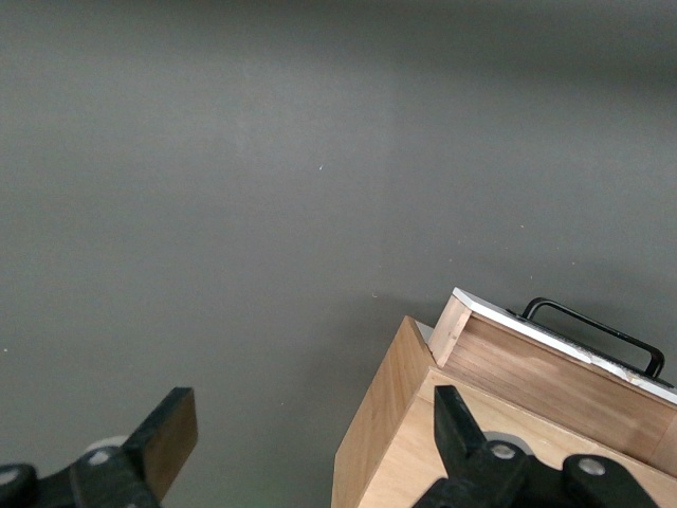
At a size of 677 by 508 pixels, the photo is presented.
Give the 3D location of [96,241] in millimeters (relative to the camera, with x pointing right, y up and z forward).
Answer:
(-373, 25, 620)

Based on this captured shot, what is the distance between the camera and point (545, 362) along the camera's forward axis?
1.610 ft

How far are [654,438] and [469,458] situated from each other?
541 millimetres

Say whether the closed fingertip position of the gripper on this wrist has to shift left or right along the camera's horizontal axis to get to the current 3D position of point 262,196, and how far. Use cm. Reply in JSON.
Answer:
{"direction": "left", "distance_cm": 10.6}

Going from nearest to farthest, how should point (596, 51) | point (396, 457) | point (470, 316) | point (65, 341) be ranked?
1. point (396, 457)
2. point (470, 316)
3. point (596, 51)
4. point (65, 341)

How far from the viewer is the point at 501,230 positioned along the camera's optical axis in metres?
0.599

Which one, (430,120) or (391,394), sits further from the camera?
(430,120)

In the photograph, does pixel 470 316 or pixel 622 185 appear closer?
pixel 470 316

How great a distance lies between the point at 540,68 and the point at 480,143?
0.128 meters

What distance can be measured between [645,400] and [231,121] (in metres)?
0.651

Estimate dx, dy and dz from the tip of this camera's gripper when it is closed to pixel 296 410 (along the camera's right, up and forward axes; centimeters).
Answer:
(-6.1, -17.8, 48.4)

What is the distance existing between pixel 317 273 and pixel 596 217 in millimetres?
415

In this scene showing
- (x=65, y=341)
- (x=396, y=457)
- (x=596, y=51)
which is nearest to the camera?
(x=396, y=457)

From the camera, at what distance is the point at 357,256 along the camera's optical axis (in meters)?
0.611

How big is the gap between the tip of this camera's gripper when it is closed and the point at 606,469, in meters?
0.101

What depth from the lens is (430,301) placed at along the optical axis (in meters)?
0.617

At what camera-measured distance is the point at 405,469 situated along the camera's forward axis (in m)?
0.426

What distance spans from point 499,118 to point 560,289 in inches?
10.52

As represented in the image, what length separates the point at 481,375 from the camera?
49.1cm

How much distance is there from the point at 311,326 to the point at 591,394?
380mm

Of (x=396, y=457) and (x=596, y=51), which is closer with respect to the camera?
(x=396, y=457)

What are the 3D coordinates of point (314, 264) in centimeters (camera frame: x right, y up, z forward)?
(-4.1, -0.8, 61.4)

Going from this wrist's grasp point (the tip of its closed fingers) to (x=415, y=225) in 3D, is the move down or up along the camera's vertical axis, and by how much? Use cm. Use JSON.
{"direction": "up", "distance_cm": 11.0}

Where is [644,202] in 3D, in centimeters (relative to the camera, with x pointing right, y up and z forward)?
(43.7, 8.1, 58.6)

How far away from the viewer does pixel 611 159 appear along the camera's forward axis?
579 mm

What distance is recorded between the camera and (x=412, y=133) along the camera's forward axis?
58.3cm

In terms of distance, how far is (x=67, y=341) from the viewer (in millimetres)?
644
